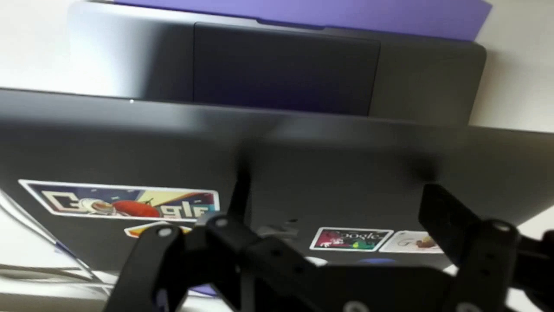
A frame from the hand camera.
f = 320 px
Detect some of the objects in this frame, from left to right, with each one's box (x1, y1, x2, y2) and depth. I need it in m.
1. dark gray laptop: [0, 90, 554, 271], 0.147 m
2. white cable: [0, 189, 102, 282], 0.263 m

